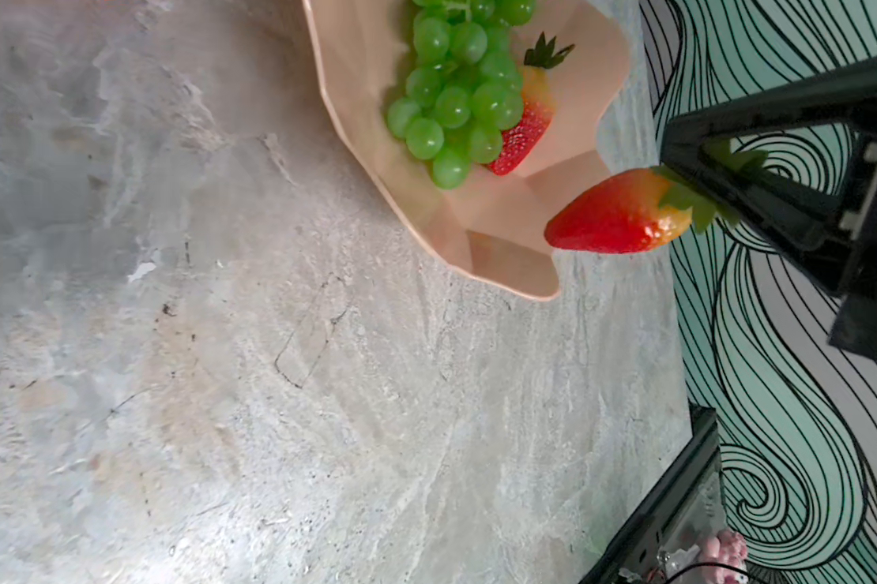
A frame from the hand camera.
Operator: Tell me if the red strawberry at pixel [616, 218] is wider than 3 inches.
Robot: No.
